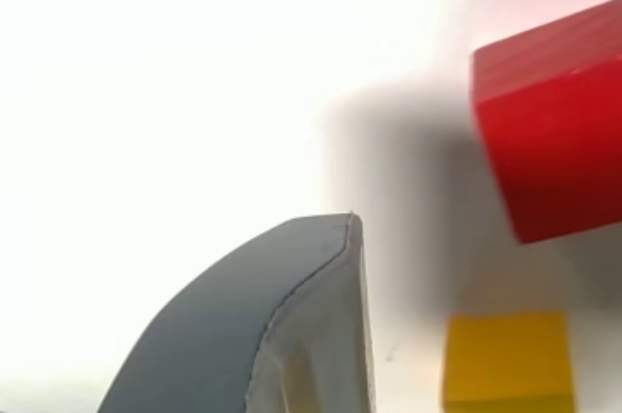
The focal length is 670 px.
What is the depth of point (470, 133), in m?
0.195
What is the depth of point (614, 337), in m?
0.229
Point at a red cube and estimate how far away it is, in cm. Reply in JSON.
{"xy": [569, 98], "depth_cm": 14.5}
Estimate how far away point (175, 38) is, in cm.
19.3
